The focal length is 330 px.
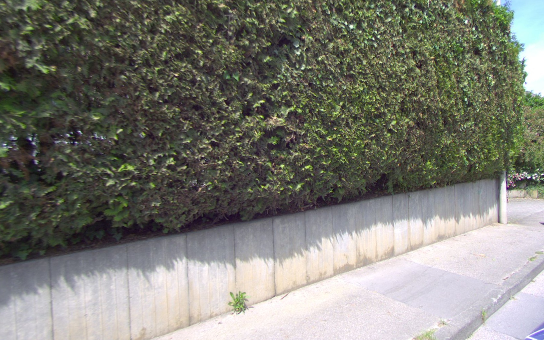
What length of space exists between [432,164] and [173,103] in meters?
4.48

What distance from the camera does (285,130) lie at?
3.25 metres

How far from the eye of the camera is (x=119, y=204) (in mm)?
2387

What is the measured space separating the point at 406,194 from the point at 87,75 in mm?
4746

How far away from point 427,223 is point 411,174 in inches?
46.5

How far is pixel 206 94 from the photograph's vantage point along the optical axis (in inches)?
102

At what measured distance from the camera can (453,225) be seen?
661cm

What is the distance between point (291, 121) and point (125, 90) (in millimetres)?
1568

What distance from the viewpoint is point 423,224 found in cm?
573

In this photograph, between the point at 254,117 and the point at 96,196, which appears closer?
the point at 96,196

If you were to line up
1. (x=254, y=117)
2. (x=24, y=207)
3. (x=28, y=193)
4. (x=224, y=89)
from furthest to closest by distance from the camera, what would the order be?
(x=254, y=117) > (x=224, y=89) > (x=28, y=193) > (x=24, y=207)

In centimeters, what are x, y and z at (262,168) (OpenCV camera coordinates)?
(-9, -1, 317)

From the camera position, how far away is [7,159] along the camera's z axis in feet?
6.54

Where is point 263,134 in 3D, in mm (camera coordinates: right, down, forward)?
(-85, -326, 3162)

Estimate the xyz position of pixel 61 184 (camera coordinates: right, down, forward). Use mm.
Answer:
(-1361, 92, 2146)

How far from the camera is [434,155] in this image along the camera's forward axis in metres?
5.49

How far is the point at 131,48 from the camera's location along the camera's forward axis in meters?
2.19

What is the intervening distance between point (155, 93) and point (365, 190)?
3.31 m

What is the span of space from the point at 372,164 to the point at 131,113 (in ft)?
10.3

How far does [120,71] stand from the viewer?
88.0 inches

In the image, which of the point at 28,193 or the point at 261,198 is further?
the point at 261,198

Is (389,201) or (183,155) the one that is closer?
(183,155)

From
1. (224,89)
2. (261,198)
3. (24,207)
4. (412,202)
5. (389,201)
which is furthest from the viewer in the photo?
(412,202)
